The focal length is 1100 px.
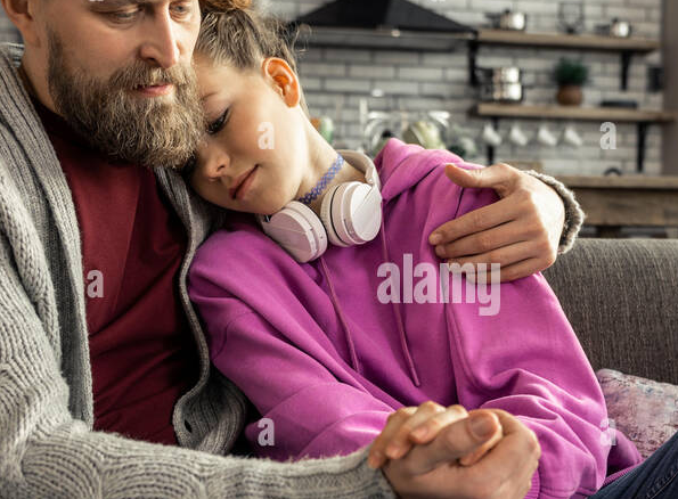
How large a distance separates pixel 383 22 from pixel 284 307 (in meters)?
4.33

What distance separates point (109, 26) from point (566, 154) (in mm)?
4941

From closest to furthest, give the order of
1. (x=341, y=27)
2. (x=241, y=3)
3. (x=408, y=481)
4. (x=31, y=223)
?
(x=408, y=481) → (x=31, y=223) → (x=241, y=3) → (x=341, y=27)

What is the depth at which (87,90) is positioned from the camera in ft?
4.22

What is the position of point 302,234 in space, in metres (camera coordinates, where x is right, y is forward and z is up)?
(-0.04, 1.36, 0.02)

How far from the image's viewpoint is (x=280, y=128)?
138 centimetres

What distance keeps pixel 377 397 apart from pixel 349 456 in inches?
13.5

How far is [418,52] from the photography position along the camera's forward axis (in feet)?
19.4

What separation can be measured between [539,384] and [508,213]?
0.22 metres

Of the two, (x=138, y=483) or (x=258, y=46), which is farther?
(x=258, y=46)

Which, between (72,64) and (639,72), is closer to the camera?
(72,64)

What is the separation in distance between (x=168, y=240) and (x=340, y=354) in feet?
0.86

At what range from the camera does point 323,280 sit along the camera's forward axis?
1416mm

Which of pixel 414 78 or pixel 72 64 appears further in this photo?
pixel 414 78

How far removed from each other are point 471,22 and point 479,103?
0.48 metres

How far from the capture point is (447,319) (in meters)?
1.38

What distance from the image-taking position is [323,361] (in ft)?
4.31

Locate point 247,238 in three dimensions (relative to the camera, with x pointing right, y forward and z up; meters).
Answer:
(-0.11, 1.40, 0.01)

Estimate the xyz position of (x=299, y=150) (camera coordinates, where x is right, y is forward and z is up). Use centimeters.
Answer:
(-5, 139, 12)

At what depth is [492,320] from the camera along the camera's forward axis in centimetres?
139

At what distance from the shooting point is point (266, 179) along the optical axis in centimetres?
136

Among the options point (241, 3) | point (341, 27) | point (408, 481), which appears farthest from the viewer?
point (341, 27)

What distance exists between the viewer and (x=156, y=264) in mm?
1404
